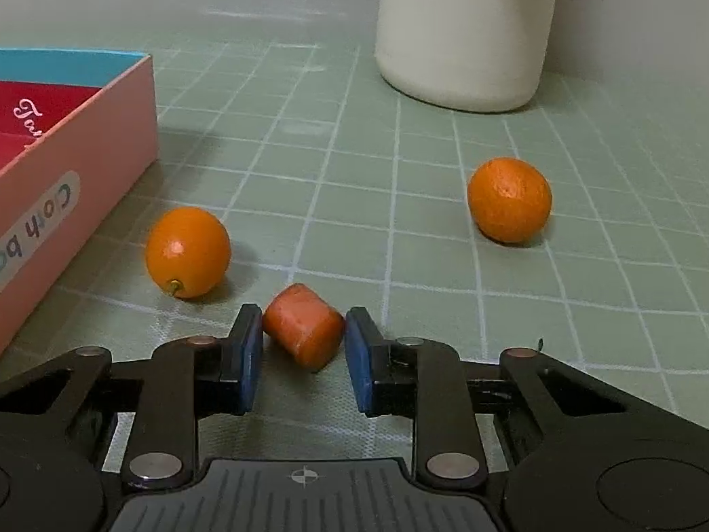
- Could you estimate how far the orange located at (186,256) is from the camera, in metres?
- Depth: 0.168 metres.
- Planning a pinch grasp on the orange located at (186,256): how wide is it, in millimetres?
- About 30 millimetres.
